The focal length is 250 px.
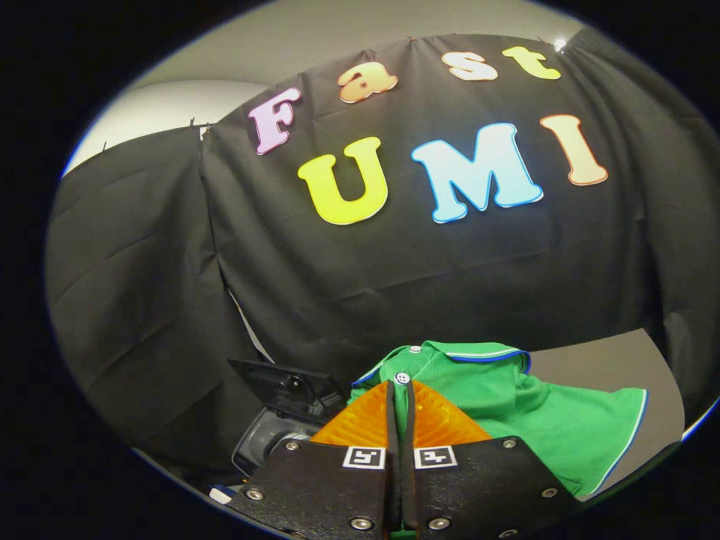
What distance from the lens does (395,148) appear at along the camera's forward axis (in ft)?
2.353

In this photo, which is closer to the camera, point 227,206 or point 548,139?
point 548,139

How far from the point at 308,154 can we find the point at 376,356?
3.111 feet

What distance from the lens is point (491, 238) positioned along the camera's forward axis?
671mm

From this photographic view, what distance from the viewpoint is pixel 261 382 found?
0.481m

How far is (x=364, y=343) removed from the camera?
944 millimetres

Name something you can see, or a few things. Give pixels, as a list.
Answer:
- green polo shirt (519, 408)

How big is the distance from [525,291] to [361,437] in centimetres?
79.1

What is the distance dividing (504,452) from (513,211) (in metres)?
0.747

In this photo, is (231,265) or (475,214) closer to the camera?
(475,214)

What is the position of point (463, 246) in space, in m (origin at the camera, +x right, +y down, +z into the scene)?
(0.324, -0.089, 0.721)

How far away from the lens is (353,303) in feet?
2.996

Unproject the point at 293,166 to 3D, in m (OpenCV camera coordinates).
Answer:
(-0.273, -0.453, 0.855)

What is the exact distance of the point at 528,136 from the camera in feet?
1.641

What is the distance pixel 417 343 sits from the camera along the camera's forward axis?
88.0 centimetres

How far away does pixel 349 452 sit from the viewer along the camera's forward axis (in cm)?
6.4

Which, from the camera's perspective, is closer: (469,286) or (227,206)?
(469,286)

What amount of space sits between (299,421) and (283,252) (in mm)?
683
